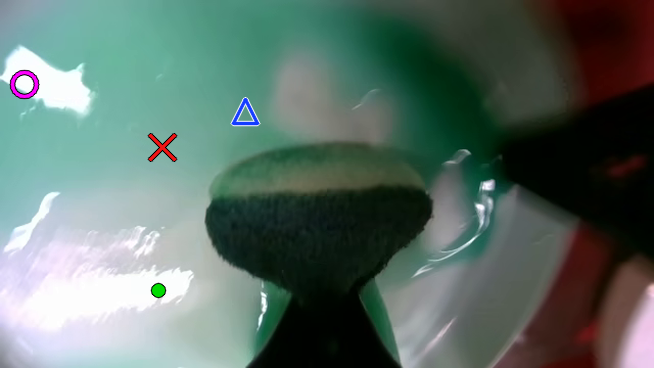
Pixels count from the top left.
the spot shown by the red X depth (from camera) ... 3.2 in.
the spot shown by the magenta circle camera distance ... 2.8 in.
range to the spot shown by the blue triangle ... 3.2 in.
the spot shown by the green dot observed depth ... 3.8 in.
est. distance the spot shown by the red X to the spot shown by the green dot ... 1.8 in.
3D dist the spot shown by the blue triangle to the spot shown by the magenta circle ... 1.8 in.
